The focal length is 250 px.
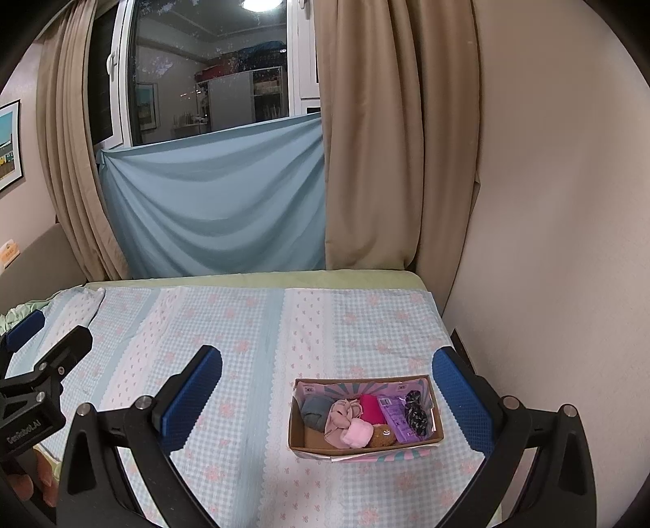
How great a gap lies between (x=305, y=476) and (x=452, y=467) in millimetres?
329

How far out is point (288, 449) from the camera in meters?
0.462

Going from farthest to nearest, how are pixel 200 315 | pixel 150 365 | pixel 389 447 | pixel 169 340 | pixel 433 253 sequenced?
pixel 433 253
pixel 200 315
pixel 169 340
pixel 150 365
pixel 389 447

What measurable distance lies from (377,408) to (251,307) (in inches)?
21.27

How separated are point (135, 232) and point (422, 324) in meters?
1.416

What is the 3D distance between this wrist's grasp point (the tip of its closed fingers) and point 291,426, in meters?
0.405

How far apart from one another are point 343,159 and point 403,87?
32.1cm

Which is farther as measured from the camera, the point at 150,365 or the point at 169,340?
the point at 169,340

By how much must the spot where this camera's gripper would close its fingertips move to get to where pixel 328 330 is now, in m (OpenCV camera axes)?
(0.009, 0.136, 0.626)

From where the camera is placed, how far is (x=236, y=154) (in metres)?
0.910

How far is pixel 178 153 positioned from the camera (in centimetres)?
87.6

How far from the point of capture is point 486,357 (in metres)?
0.696

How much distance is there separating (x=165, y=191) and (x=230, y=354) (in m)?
0.826

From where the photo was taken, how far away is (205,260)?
1.172 m

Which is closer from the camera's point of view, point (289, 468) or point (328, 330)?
point (289, 468)

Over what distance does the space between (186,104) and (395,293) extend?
1244 mm

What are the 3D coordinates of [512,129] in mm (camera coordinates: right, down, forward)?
(532, -409, 472)

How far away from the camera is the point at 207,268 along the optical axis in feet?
3.926

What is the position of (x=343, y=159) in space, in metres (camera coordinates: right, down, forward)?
(0.063, -0.381, 0.776)

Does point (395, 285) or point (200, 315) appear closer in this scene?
point (200, 315)

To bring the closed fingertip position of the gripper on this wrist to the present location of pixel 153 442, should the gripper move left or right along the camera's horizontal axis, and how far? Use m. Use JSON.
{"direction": "left", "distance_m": 0.052}

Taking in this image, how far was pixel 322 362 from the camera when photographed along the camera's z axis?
0.662 metres

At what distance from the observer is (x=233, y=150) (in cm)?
89.8

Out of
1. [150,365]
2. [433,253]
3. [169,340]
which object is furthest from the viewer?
[433,253]

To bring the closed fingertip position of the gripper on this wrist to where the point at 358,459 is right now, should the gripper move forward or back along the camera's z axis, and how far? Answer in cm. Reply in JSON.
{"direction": "forward", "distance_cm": 29.3}

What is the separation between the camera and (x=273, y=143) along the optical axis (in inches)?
35.42

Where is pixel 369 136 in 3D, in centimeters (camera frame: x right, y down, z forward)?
(14.7, -44.5, 72.4)
